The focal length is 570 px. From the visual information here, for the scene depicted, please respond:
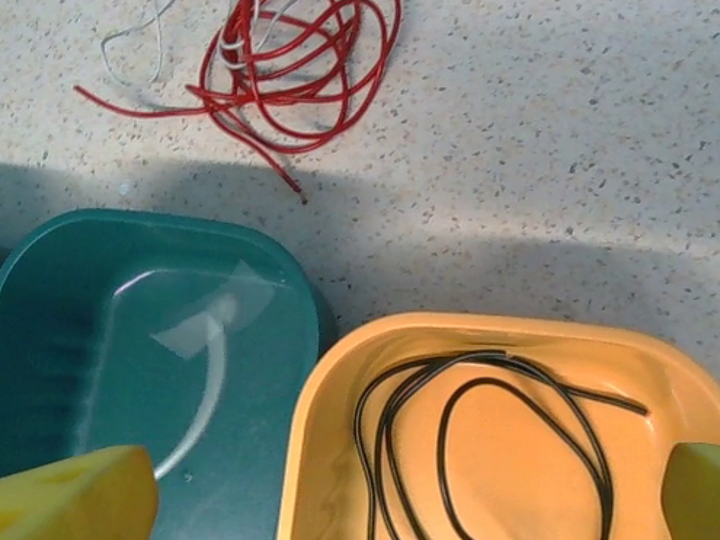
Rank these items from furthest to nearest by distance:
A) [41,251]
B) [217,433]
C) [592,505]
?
[217,433] > [41,251] > [592,505]

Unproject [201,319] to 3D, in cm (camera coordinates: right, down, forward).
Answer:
(-8.4, 2.6, 31.1)

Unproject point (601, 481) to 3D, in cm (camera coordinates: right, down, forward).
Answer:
(10.6, 9.2, 24.2)

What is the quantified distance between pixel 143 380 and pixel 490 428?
186mm

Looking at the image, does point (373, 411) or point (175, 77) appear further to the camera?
point (175, 77)

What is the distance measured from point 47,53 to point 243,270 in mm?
214

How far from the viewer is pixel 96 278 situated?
12.30 inches

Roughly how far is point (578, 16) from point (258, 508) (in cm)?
29.9

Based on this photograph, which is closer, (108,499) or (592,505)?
(108,499)

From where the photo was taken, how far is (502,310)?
0.273m

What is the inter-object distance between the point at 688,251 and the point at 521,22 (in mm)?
145

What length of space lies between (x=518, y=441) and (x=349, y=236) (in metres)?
0.131

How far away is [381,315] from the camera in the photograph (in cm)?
28.9

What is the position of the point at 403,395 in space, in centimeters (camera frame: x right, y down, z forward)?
(2.0, 5.8, 26.3)

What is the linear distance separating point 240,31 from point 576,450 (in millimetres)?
289

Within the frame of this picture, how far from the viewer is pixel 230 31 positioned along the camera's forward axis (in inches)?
13.13

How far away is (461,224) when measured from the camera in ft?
0.936

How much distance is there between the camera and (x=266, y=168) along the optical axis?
0.321m

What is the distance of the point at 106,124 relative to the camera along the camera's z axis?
356mm

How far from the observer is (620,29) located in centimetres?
27.9

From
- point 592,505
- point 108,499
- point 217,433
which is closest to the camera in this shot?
point 108,499

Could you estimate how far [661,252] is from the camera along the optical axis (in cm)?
25.7
